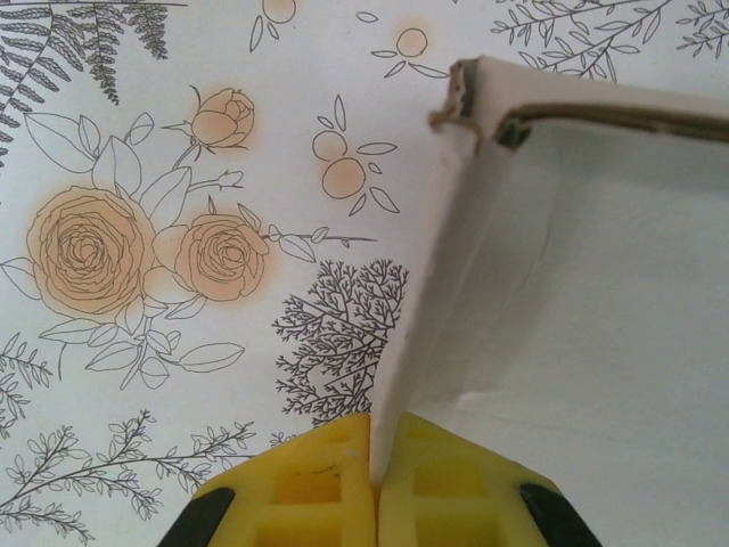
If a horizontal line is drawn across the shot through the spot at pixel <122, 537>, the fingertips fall above it.
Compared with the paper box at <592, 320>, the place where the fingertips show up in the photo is lower.
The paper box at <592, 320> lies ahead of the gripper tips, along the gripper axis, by 32mm.
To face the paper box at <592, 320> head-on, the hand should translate 59mm right and 9mm up.
